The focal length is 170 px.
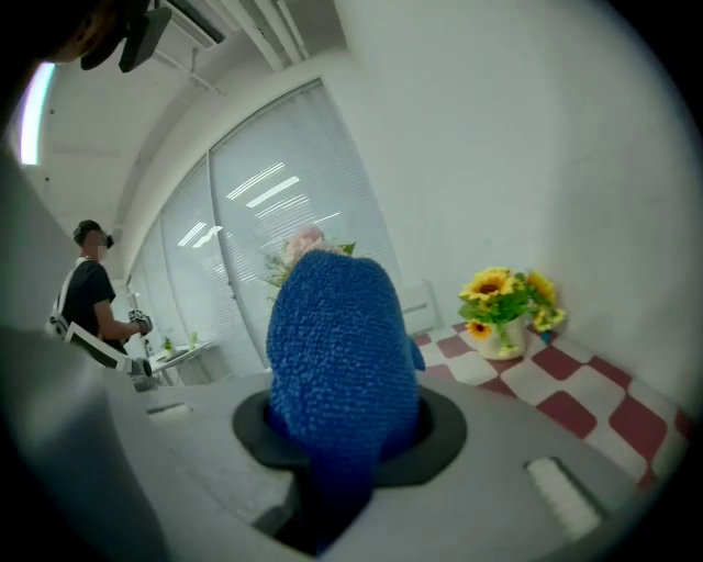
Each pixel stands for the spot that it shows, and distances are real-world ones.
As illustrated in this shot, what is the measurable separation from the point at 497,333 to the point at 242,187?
1424mm

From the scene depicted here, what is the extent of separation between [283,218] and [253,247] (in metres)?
0.287

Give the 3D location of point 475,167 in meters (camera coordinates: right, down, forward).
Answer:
(0.598, -0.565, 0.611)

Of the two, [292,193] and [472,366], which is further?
[292,193]

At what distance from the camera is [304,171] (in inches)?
32.51

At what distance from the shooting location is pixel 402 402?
0.058 m

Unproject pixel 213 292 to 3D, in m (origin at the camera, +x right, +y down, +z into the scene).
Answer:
(-1.113, 0.085, 1.088)

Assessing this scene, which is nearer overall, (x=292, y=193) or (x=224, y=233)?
(x=292, y=193)

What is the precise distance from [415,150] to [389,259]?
569mm

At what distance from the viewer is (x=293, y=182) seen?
0.847 meters

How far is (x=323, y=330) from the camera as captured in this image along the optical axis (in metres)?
0.061

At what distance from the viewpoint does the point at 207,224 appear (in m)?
1.016

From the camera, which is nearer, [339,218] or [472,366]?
[472,366]

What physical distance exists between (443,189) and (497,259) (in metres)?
0.430

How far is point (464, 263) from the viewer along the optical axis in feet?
2.304

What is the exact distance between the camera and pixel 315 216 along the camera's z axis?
0.852 m

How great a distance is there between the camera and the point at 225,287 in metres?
1.042
